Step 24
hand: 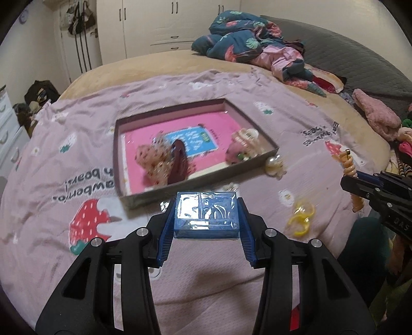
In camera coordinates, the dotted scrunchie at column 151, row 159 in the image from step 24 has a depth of 25.7 centimetres.
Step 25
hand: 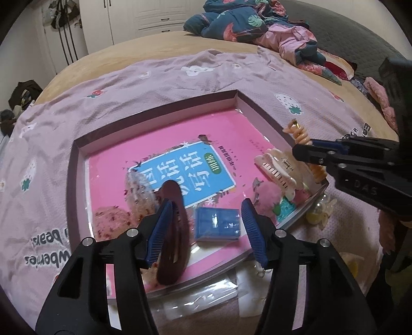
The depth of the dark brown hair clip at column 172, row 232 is 13.6 centimetres.
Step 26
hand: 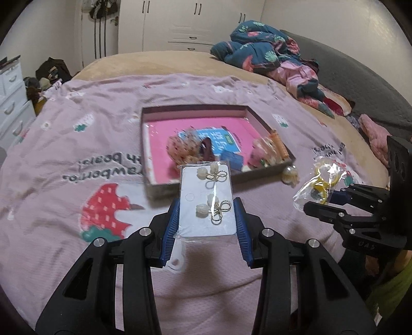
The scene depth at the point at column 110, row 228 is 18.0 centimetres.
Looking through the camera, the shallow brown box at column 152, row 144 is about 31.4 centimetres away.
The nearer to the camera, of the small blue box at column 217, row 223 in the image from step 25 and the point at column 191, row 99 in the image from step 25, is the small blue box at column 217, row 223 in the image from step 25.
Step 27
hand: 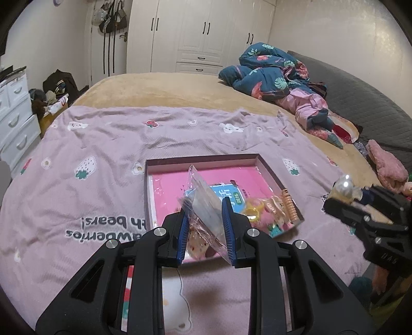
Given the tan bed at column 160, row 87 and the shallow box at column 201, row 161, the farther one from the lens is the tan bed.
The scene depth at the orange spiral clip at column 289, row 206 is 28.8 centimetres.
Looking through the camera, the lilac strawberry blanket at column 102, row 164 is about 32.5 centimetres away.
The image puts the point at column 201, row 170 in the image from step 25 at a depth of 20.5 centimetres.
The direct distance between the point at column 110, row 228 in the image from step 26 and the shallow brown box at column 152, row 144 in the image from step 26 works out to 18.8 centimetres.
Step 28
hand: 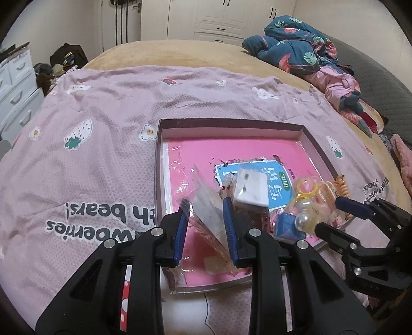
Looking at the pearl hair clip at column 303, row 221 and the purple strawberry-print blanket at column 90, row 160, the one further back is the purple strawberry-print blanket.
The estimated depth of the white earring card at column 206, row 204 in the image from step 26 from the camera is 11.4 centimetres.
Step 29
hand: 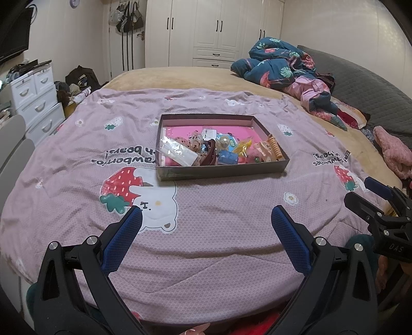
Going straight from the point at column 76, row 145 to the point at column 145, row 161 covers 23.2 centimetres.
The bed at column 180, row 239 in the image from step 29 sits 21.6 centimetres from the camera.
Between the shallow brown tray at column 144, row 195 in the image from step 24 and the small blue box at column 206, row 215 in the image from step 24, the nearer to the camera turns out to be the small blue box.
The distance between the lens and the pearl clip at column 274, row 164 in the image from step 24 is 28.3 centimetres.
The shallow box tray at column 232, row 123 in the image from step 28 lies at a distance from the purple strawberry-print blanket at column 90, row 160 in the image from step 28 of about 23.9 centimetres.
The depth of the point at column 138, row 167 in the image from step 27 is 34.9 centimetres.
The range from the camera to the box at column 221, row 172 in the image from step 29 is 31.7 centimetres.
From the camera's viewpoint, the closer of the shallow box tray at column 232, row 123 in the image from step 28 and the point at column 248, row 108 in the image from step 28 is the shallow box tray at column 232, row 123 in the image from step 28.
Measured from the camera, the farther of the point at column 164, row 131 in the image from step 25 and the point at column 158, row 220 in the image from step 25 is the point at column 164, row 131 in the image from step 25.
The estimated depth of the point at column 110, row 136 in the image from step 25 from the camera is 21.6 centimetres.
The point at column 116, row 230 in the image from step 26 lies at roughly 18.1 centimetres from the camera.
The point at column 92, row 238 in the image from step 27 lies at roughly 20.6 centimetres from the camera.
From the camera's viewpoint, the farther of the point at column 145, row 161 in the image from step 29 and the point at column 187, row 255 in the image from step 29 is the point at column 145, row 161 in the image from step 29.
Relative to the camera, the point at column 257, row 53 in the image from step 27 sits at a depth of 109.8 centimetres.
